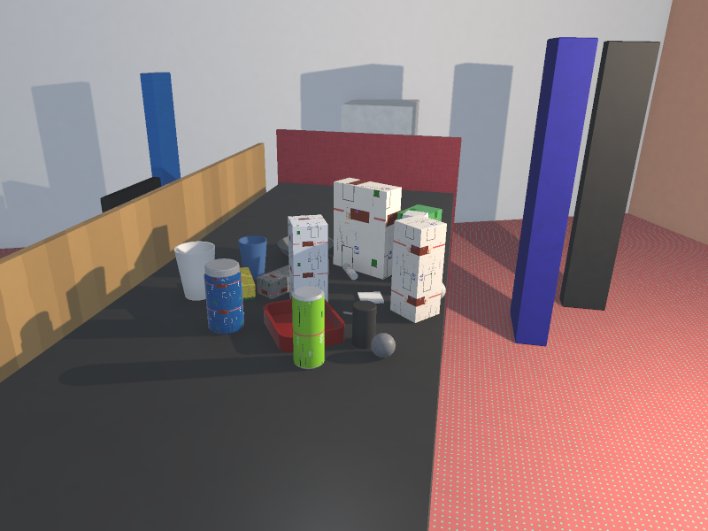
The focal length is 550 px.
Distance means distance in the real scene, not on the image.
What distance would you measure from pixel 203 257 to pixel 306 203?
2.672ft

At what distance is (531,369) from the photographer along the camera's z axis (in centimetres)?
228.5

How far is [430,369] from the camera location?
36.73 inches

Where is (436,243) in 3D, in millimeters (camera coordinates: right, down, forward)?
(160, -42, 1057)

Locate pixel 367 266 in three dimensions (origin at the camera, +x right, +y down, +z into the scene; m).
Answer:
(0.033, 0.003, 1.311)

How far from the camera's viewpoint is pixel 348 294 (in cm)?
121.2

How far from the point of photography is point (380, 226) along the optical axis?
49.34 inches

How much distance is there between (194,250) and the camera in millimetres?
1194

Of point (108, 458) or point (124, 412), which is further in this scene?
point (124, 412)

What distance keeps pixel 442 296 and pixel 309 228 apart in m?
0.33

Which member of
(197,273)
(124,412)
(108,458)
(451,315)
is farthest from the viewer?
(451,315)

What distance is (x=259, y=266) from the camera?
1.27m

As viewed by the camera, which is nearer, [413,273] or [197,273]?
[413,273]

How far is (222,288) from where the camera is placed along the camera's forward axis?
99.2 centimetres

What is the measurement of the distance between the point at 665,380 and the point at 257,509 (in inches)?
83.14

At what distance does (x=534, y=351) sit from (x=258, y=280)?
1.62m

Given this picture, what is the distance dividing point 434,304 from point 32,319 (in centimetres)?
77.2

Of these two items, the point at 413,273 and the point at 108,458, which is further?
the point at 413,273

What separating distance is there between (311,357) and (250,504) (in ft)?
0.98

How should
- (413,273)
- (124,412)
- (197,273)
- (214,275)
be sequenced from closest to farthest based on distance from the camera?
1. (124,412)
2. (214,275)
3. (413,273)
4. (197,273)

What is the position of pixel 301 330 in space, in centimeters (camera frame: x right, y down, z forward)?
(-8.6, 10.7, 89.6)

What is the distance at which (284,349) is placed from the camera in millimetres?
975

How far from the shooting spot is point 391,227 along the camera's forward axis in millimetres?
1266
